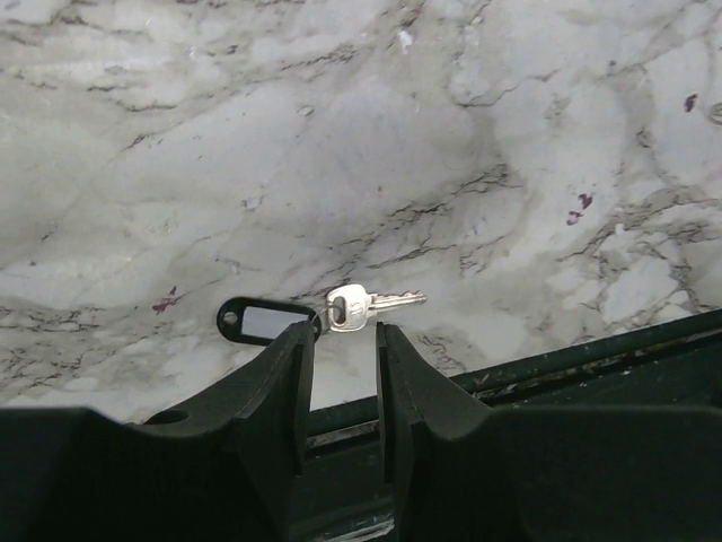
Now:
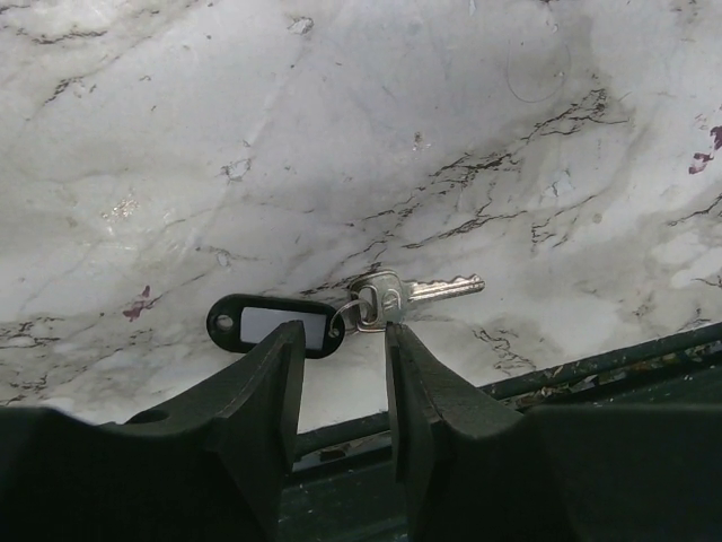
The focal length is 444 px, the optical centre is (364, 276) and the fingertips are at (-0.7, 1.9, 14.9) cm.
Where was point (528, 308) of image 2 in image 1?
[459, 320]
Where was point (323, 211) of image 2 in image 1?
[311, 237]
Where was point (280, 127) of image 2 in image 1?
[285, 175]
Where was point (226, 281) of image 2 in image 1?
[234, 286]
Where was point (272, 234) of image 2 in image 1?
[272, 251]
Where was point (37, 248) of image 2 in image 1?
[97, 253]
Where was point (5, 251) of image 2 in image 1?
[72, 253]
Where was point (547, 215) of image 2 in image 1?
[470, 249]
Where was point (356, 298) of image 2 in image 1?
[331, 304]
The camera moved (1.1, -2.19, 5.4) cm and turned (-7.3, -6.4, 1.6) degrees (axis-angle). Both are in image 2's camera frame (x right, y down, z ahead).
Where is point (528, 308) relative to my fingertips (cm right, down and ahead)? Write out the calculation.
In image 1: (459, 320)
Lens distortion: small
With the camera's turn undone = (459, 320) rotated by (7.3, 6.4, -1.6) degrees = (512, 260)
Parallax in y = 260 − 308 = -48 px
Pixels from centre = 260 − 276 = -16 px
Depth = (focal length × move down − pixels from centre × move ahead) / parallax = (444 × (-2.19) − (-16) × 5.4) / (-48) = (-972.36 − (-86.4)) / (-48) = -885.96 / (-48) = 18.5 cm
Right of the camera = (x − centre x) × depth / focal length = (528 − 364) × 18.5 / 444 = 6.8 cm
Down from the camera = (y − centre y) × depth / focal length = (308 − 276) × 18.5 / 444 = 1.3 cm
Offset = (right, down, depth) − fingertips = (6.8, 1.3, 18.5) − (-0.7, 1.9, 14.9) = (7.5, -0.6, 3.6) cm
Between the fingers? no
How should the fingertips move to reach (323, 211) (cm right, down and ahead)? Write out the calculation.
In image 1: (311, 237)
Lens distortion: small
With the camera's turn undone = (311, 237) rotated by (7.3, 6.4, -1.6) degrees = (358, 180)
Parallax in x = 358 − 323 = 35 px
Pixels from centre = 358 − 364 = -6 px
Depth = (focal length × move right − pixels from centre × move ahead) / parallax = (444 × 1.1 − (-6) × 5.4) / 35 = (488.4 − (-32.4)) / 35 = 520.8 / 35 = 14.9 cm
Right of the camera = (x − centre x) × depth / focal length = (323 − 364) × 14.9 / 444 = -1.4 cm
Down from the camera = (y − centre y) × depth / focal length = (211 − 276) × 14.9 / 444 = -2.2 cm
Offset = (right, down, depth) − fingertips = (-1.4, -2.2, 14.9) − (-0.7, 1.9, 14.9) = (-0.7, -4.1, 0.0) cm
Between the fingers? no
